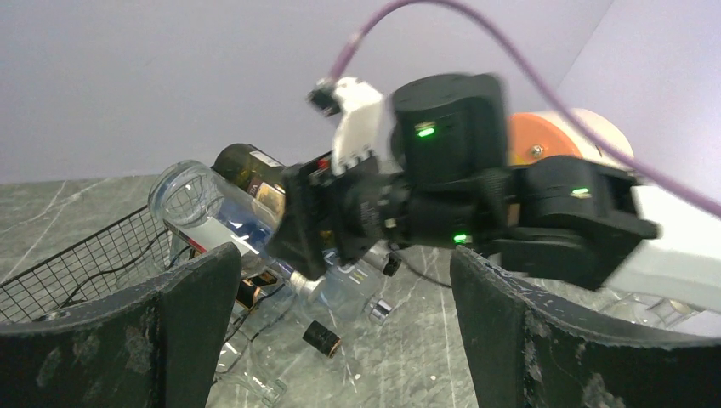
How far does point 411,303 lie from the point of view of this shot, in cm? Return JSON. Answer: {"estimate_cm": 61.1}
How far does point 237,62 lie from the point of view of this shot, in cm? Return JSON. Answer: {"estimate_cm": 60.2}
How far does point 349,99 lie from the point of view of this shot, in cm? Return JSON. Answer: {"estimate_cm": 27.6}
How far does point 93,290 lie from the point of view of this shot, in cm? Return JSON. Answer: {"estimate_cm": 51.4}
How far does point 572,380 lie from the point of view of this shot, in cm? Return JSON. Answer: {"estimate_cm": 6.5}
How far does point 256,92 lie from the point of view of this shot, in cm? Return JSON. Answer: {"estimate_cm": 64.9}
